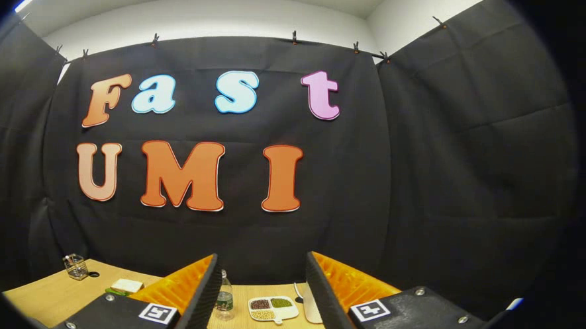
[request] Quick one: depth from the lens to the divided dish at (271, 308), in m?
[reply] 0.543 m
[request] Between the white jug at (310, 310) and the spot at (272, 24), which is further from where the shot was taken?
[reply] the spot at (272, 24)
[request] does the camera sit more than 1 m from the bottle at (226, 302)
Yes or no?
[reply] no
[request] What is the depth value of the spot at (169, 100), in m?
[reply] 0.847 m
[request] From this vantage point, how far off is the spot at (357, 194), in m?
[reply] 0.960 m
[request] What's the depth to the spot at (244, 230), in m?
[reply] 0.843 m
